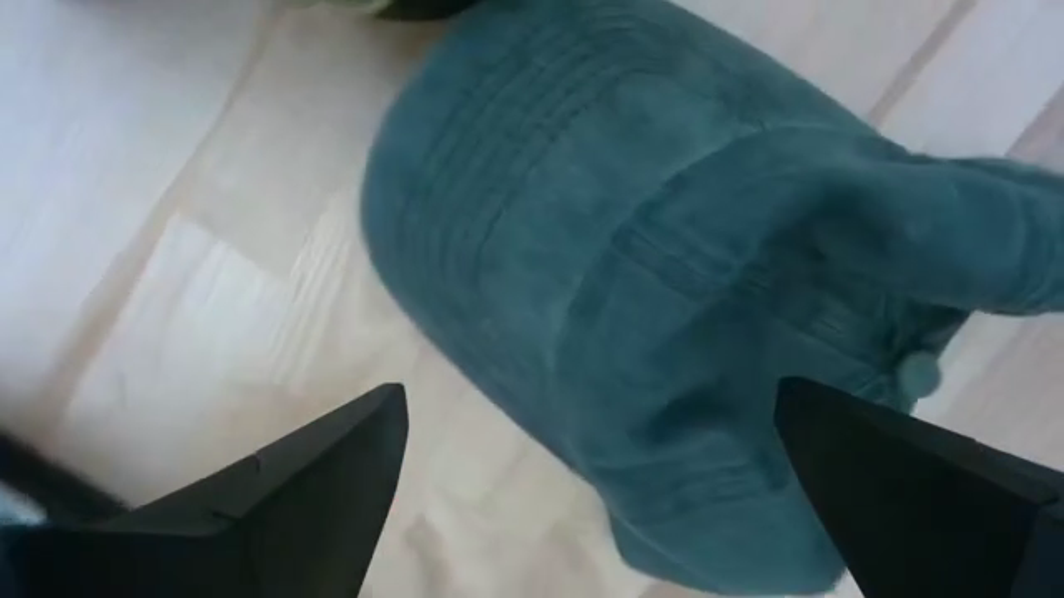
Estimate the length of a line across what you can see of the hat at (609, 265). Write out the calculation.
True span ≈ 19.9 cm
Edge pixels: (371, 159), (913, 402)
Apparent span = √((913 − 371)² + (402 − 159)²) = 594 px
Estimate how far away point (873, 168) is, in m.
0.129
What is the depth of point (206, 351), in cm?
21.3
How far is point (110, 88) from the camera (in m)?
0.196
